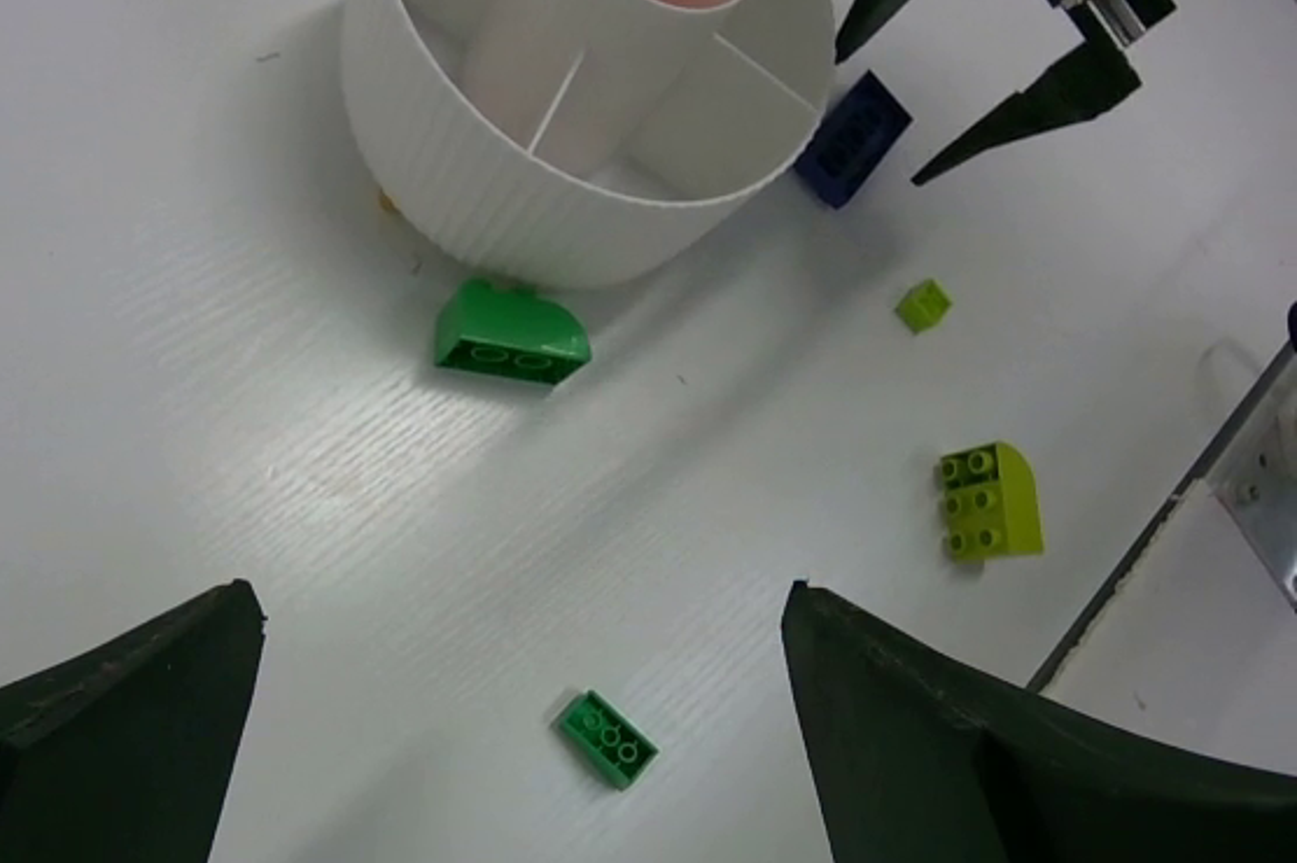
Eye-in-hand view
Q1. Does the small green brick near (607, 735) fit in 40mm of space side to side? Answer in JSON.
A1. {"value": true}

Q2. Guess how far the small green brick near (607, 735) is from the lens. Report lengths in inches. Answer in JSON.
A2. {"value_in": 12.4}

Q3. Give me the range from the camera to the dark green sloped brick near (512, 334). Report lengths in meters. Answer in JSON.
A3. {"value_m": 0.302}

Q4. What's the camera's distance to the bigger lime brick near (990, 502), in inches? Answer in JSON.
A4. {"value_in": 14.8}

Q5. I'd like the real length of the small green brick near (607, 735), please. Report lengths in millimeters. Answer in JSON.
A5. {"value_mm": 36}

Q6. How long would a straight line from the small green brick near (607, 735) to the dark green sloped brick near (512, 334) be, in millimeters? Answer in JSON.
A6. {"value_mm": 140}

